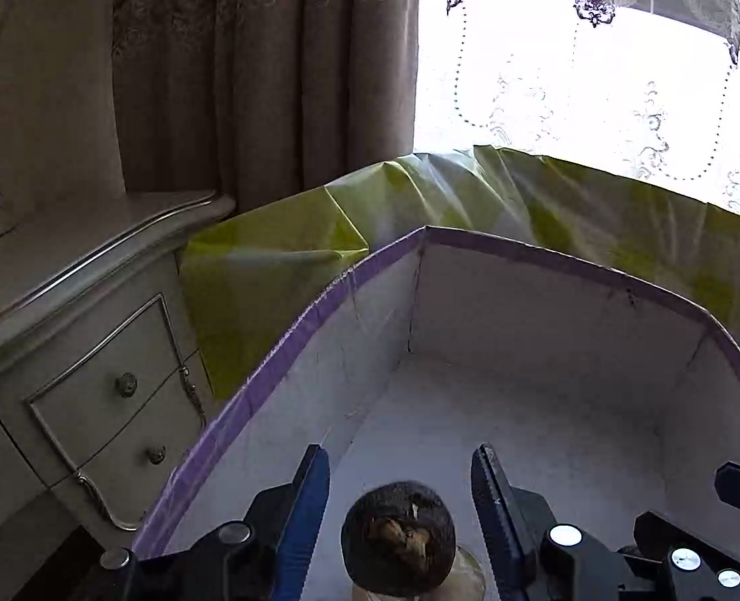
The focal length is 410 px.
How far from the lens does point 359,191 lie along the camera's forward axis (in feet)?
0.87

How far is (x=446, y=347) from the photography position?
34.6cm

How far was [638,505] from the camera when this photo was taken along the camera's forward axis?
220 millimetres

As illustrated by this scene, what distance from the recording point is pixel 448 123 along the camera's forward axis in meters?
0.57

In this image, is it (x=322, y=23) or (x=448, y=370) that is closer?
(x=448, y=370)

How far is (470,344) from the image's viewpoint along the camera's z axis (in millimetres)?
338

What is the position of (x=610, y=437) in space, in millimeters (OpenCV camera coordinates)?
(194, 106, 277)

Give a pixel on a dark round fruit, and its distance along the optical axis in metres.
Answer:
(398, 547), 0.095 metres

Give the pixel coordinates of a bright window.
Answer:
(598,81)

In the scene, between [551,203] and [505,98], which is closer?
[551,203]

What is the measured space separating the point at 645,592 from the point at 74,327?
1.476 ft

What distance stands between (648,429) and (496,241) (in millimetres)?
210

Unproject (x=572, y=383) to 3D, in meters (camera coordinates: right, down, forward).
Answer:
(0.171, 0.067, 0.312)

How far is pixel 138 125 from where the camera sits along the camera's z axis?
0.64m

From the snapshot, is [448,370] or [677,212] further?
[677,212]

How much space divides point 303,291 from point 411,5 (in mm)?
382

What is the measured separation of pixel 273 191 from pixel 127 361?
268 millimetres

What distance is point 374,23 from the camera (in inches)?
14.82

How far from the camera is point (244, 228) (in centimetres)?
23.3
